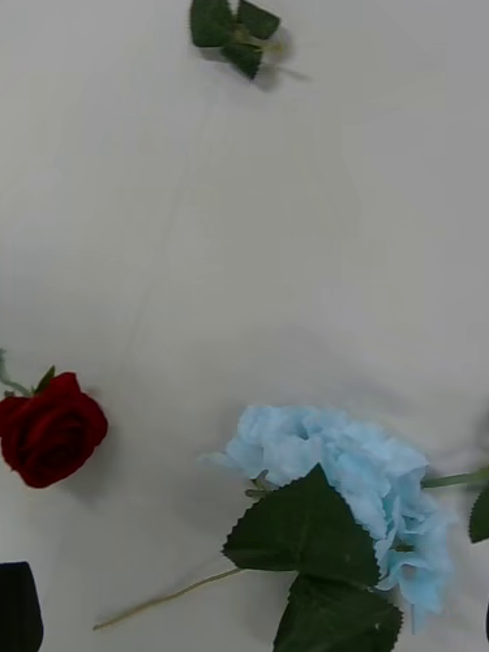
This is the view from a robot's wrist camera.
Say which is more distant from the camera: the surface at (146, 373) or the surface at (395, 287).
The surface at (146, 373) is the farther one.

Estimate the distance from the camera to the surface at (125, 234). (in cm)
The camera is 44.0 centimeters from the surface at (125, 234).

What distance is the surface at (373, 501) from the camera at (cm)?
30.7 centimeters, roughly.

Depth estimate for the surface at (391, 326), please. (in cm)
Close to 35.3 centimeters.

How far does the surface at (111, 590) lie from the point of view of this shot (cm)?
43.1 centimeters from the camera.

